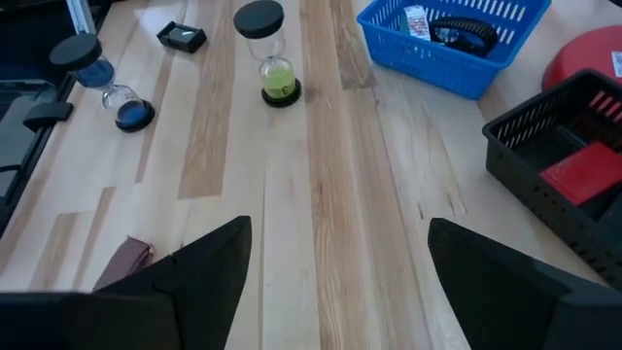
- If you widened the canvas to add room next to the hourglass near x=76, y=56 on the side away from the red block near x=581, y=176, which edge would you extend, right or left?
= left
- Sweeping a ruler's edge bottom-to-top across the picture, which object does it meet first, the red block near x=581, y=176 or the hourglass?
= the red block
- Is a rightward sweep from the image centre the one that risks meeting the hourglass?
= no
